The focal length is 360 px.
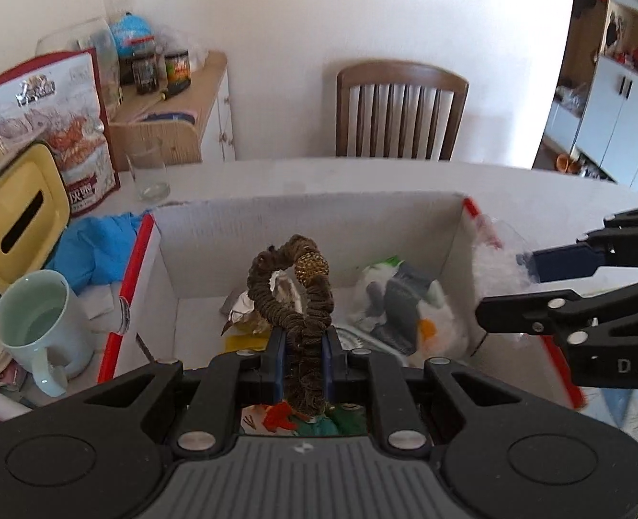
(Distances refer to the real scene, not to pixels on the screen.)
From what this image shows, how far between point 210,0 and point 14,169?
858 millimetres

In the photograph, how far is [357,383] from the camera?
94mm

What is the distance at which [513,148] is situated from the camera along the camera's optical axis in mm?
1319

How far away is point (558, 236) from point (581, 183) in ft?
0.808

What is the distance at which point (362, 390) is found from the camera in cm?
9.4

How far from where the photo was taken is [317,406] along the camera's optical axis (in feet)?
0.434

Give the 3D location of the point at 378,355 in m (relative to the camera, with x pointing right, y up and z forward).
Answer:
(0.017, -0.028, 0.100)

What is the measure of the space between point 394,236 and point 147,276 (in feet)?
0.696

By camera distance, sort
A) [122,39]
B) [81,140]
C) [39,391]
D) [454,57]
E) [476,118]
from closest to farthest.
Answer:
[39,391]
[81,140]
[122,39]
[454,57]
[476,118]

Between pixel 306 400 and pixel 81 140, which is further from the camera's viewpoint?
pixel 81 140

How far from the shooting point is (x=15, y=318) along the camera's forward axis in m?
0.236

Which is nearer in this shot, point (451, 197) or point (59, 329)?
point (59, 329)

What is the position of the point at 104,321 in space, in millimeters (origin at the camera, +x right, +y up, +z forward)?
(-214, -64, 310)

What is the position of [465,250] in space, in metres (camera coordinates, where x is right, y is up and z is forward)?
(0.132, 0.008, 0.305)

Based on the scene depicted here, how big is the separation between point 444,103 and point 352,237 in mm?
990

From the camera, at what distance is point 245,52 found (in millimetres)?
950

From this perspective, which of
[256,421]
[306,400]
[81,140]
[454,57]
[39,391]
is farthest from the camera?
[454,57]

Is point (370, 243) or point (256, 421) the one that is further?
point (370, 243)

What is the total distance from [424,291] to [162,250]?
224 mm

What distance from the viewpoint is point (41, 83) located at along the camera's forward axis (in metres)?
0.301

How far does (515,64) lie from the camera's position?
105.6 cm

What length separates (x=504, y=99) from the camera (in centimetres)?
115.9

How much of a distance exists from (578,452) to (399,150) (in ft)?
4.063
